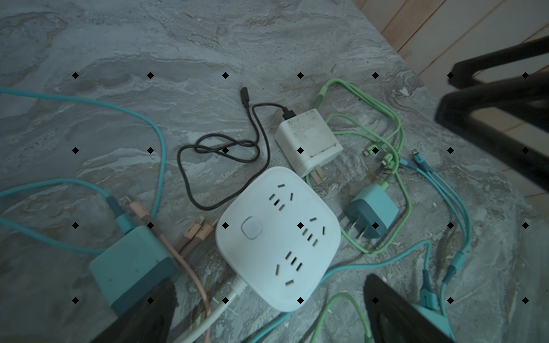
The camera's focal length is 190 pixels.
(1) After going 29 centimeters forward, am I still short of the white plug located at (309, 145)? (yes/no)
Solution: no
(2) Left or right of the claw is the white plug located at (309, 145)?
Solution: right
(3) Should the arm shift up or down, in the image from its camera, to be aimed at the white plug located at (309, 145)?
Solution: up
